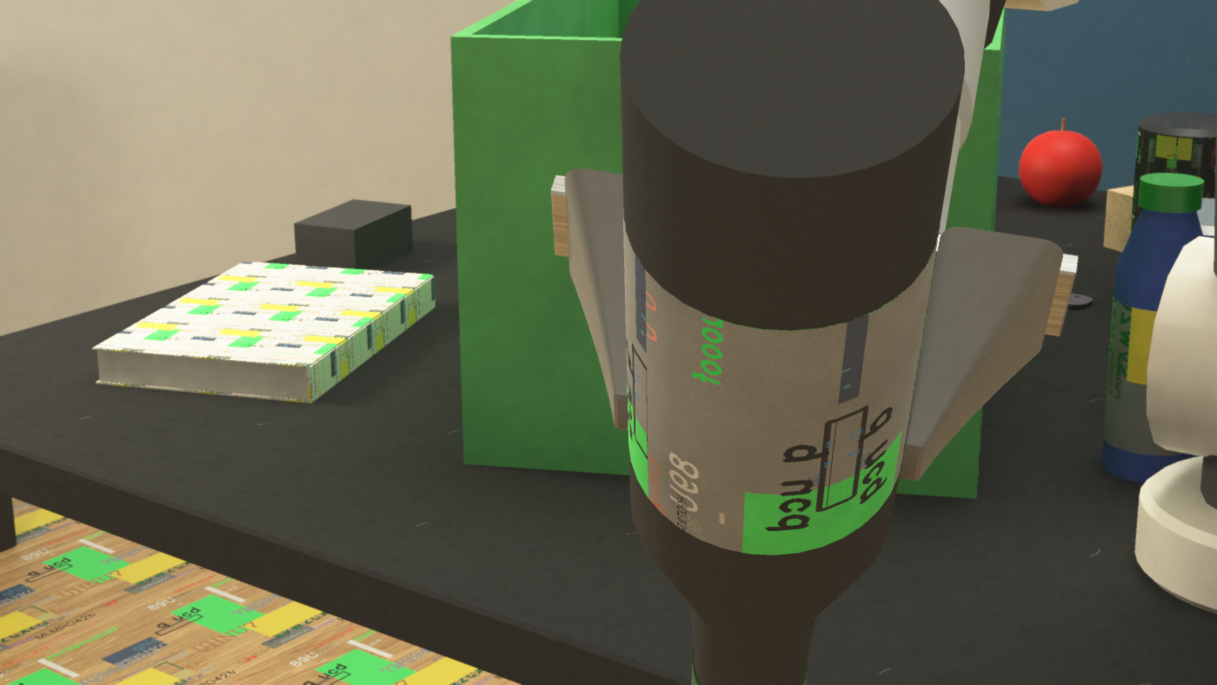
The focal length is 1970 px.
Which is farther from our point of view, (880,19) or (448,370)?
(448,370)

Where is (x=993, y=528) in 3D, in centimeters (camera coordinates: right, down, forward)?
(18.1, 8.8, 93.0)

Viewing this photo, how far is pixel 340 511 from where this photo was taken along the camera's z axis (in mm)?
955

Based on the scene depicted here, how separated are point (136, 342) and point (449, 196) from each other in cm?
311.3

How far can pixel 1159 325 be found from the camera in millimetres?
835

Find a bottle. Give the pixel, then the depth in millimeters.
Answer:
[776, 298], 350 millimeters

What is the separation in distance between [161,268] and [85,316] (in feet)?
8.439

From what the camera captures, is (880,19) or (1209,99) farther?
(1209,99)

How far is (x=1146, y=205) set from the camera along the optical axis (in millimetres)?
957

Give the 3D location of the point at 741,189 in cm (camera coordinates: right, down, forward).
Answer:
(2.2, -2.6, 33.0)

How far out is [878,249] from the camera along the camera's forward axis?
13.59 inches

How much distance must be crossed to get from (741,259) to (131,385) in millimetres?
849

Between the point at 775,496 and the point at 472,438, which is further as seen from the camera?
the point at 472,438

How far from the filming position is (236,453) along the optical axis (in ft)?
3.388

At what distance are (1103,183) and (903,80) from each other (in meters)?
1.409

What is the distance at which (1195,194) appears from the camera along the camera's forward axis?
0.949 m

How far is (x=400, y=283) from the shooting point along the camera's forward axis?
49.73 inches

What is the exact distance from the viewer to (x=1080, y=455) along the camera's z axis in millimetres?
1021
